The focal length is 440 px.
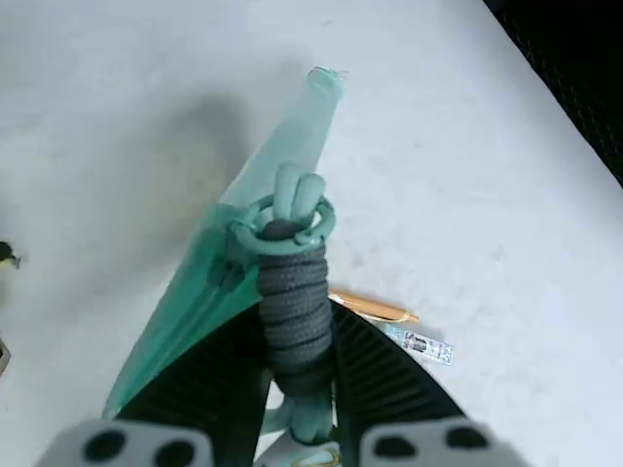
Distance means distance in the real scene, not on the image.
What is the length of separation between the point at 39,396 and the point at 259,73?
0.288 metres

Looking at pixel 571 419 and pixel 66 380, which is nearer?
pixel 66 380

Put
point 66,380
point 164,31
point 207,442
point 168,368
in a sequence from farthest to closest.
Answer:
point 164,31 > point 66,380 > point 168,368 > point 207,442

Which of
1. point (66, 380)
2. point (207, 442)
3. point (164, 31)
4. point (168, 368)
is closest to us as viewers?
point (207, 442)

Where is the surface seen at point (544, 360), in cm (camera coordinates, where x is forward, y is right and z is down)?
(37.9, 19.2, 10.9)

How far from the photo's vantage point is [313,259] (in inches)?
4.39

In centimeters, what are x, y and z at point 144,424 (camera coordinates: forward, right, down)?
(8.1, -3.3, 3.5)

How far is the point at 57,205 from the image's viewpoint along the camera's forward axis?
0.313 metres

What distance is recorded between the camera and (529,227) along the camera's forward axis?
1.321ft

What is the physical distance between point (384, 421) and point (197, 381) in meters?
0.041

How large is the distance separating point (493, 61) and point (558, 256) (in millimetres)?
197

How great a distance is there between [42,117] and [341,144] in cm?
22.8

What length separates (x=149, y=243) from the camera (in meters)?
0.322

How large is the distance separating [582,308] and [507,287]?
3.04 inches

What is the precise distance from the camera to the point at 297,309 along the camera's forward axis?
109 mm

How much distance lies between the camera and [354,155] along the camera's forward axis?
1.234 feet

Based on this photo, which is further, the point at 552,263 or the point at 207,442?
the point at 552,263

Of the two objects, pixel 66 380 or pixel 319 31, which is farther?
pixel 319 31

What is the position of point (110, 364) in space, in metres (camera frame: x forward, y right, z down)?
(0.300, -0.144, 0.089)

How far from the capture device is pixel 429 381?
97 mm

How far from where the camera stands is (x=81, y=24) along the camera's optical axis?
13.54 inches

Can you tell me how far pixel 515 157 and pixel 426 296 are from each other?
164 millimetres

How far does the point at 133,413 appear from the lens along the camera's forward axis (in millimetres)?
85
